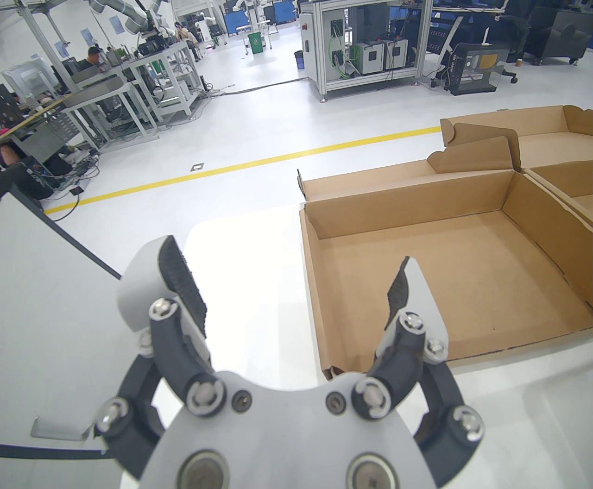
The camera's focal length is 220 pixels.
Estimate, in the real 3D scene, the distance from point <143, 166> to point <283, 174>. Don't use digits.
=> one hundred seventy-two centimetres
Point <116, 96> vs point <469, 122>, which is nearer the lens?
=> point <469, 122>
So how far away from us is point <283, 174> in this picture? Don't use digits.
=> one hundred seventy-eight centimetres
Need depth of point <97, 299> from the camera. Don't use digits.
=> forty-eight centimetres
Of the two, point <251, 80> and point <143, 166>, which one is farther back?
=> point <251, 80>
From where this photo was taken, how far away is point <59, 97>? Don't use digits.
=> two hundred seventy-two centimetres
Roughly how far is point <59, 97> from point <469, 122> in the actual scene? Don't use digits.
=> four hundred fifty-eight centimetres
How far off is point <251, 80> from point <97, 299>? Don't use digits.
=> four hundred forty-six centimetres
